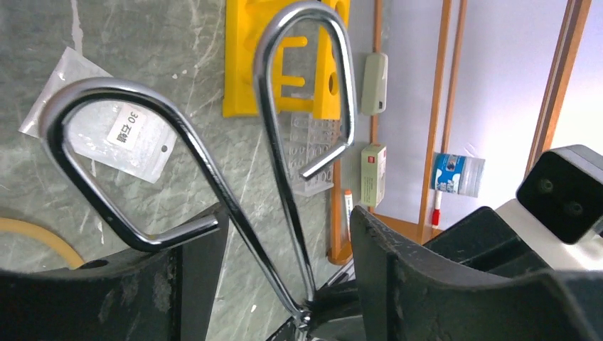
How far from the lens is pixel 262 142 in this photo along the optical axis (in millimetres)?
364

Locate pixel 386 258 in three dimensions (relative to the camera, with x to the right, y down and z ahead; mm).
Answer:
(24, 24, 87)

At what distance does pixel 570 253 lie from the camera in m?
0.17

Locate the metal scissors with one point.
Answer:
[282,186]

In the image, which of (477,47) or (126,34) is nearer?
(126,34)

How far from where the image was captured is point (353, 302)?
5.40 inches

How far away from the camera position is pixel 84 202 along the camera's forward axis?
0.21 meters

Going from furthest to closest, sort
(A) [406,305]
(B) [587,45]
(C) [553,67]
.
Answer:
1. (B) [587,45]
2. (C) [553,67]
3. (A) [406,305]

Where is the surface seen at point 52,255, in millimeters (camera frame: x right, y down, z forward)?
(-166, 55, 203)

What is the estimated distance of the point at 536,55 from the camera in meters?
0.58

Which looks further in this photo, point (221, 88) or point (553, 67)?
point (553, 67)

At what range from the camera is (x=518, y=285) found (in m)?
0.04

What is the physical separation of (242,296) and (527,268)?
1.040 ft

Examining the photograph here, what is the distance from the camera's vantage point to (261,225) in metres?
0.39

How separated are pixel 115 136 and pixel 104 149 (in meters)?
0.01

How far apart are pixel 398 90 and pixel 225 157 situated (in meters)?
0.52

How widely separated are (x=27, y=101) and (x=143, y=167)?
0.08 meters

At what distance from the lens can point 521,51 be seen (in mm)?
587
